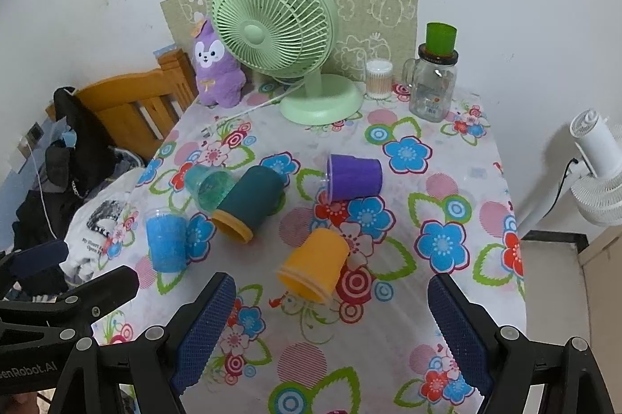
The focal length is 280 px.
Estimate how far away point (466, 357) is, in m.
0.07
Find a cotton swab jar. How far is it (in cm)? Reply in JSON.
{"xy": [378, 69], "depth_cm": 49.4}
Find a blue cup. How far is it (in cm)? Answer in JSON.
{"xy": [166, 228], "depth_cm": 34.0}
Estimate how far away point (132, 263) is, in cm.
37.5
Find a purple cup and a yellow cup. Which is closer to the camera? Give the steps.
Purple cup: at (351, 178), depth ≈ 36.3 cm
Yellow cup: at (309, 272), depth ≈ 27.9 cm
Compare the depths: 27.9 < 36.3
Closer: yellow cup
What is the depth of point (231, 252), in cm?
37.6
